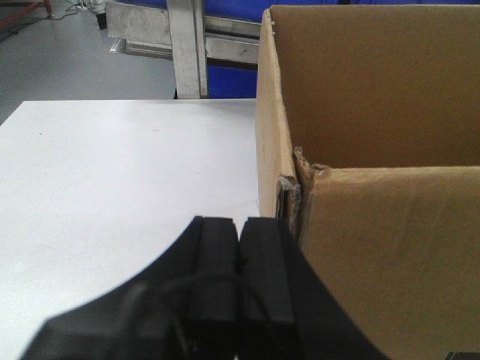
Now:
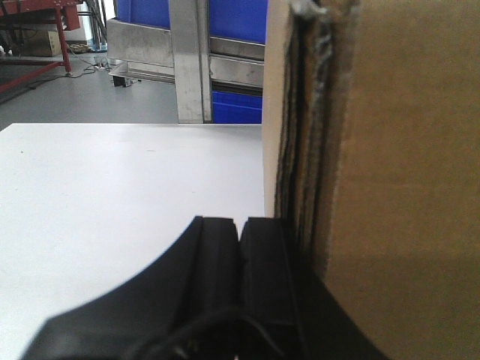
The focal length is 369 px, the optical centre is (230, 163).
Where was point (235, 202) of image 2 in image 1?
[233, 182]
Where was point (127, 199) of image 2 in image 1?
[142, 181]
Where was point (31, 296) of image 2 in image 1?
[79, 270]
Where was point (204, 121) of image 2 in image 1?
[201, 96]
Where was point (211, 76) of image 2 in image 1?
[206, 55]
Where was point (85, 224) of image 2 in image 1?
[110, 206]
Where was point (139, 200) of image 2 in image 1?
[151, 182]
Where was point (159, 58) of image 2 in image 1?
[157, 36]
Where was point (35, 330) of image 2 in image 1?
[88, 297]
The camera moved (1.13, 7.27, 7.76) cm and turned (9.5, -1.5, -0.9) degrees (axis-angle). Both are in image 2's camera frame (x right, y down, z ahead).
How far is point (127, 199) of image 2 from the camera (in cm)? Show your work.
Same point in image 1: (142, 181)
Lens distortion: small
Without the rotation = (142, 181) rotated by (-9.5, 1.5, 0.9) degrees = (150, 242)
Parallax in y = 242 - 199 = 43 px
Pixels from centre = 242 - 163 = 79 px
Depth = (focal length * move down - pixels from centre * move ahead) / parallax = (369 * 7.27 - 79 * 7.76) / 43 = (2682.63 - 613.04) / 43 = 2069.59 / 43 = 48.1 cm
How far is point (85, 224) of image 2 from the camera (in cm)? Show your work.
Same point in image 1: (110, 206)
Lens distortion: small
Without the rotation = (110, 206) rotated by (-9.5, 1.5, 0.9) degrees = (116, 267)
Parallax in y = 267 - 224 = 43 px
Pixels from centre = 267 - 163 = 104 px
Depth = (focal length * move down - pixels from centre * move ahead) / parallax = (369 * 7.27 - 104 * 7.76) / 43 = (2682.63 - 807.04) / 43 = 1875.59 / 43 = 43.6 cm
